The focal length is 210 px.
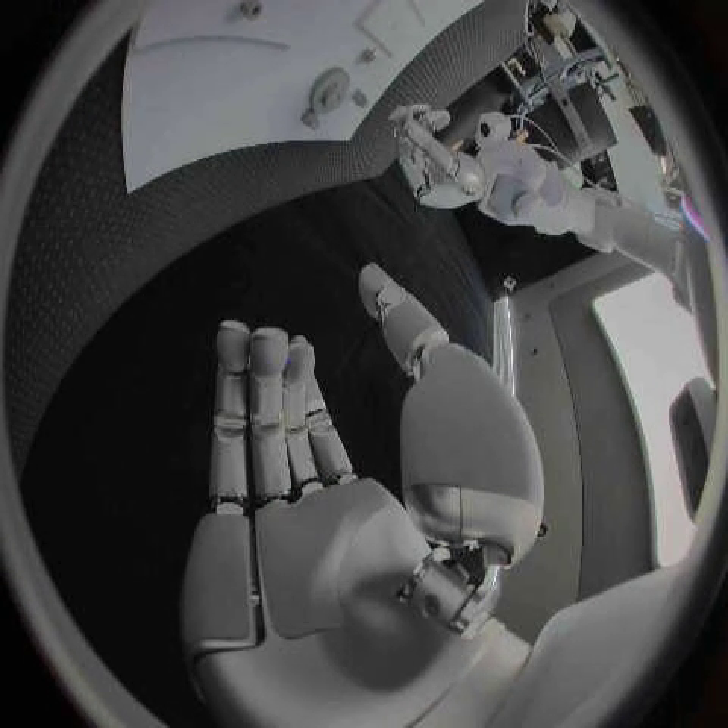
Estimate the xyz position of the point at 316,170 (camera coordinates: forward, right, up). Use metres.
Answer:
(0.355, -0.089, 0.329)

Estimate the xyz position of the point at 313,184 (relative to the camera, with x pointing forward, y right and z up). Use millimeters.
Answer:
(400, -105, 336)

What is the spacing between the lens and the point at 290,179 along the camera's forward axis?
0.315 m

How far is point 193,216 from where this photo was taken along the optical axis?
188mm

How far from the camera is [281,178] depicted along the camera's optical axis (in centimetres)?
28.8

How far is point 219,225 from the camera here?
25.1 cm

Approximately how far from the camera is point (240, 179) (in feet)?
0.699

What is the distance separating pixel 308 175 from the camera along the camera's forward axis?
350 millimetres

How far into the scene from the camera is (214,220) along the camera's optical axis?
23.3 cm

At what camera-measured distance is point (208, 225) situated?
22.8 cm

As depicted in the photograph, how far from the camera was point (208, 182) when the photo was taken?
170 mm
